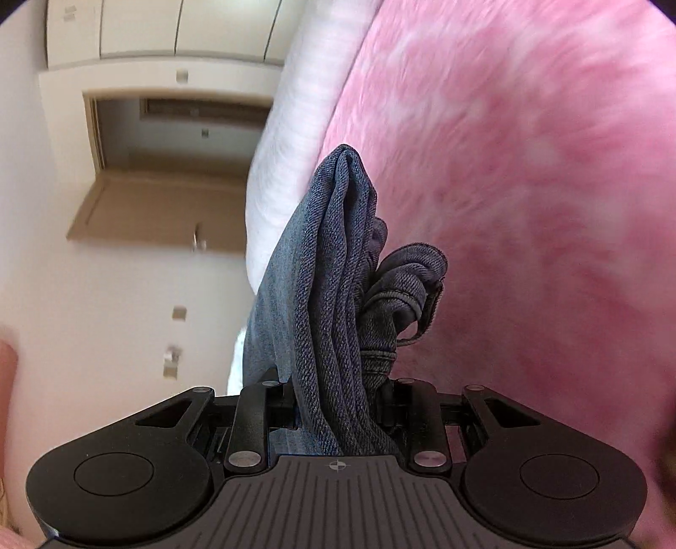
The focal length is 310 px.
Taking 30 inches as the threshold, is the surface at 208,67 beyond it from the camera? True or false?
True
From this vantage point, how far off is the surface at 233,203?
90.4 inches
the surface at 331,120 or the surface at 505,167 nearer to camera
The surface at 505,167
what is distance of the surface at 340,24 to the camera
17.0 inches
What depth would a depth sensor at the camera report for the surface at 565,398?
5.1 inches
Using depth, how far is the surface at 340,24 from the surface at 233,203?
80.6 inches
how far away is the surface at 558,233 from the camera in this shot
5.8 inches
